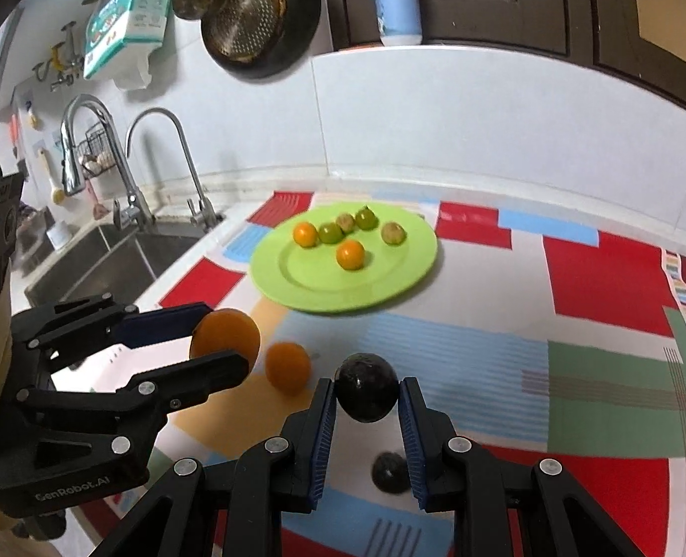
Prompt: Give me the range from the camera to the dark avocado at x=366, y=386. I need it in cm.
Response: around 10.5 cm

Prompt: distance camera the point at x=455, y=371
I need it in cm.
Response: around 22.5 cm

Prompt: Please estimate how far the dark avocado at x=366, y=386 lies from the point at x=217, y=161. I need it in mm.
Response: around 602 mm

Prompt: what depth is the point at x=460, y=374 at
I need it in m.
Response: around 0.222 m

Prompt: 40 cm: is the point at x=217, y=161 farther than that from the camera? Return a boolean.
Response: true

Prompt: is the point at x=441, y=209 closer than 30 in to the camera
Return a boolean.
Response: true

